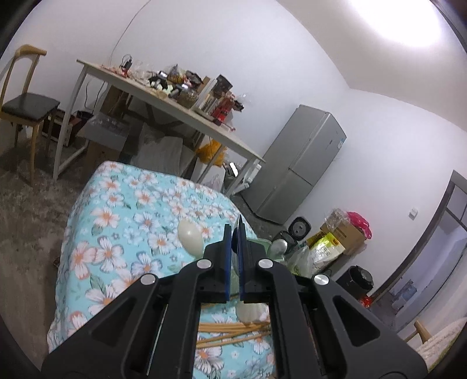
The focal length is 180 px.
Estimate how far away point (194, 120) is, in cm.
84.7
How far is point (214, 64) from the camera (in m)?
1.777
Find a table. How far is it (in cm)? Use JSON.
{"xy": [117, 232], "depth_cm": 30.1}
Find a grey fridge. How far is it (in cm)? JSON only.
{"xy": [297, 166], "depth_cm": 209.9}
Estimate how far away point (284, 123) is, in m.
2.485
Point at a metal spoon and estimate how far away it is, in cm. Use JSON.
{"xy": [277, 247], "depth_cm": 36.4}
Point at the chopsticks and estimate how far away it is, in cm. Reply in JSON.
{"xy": [234, 326], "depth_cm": 27.1}
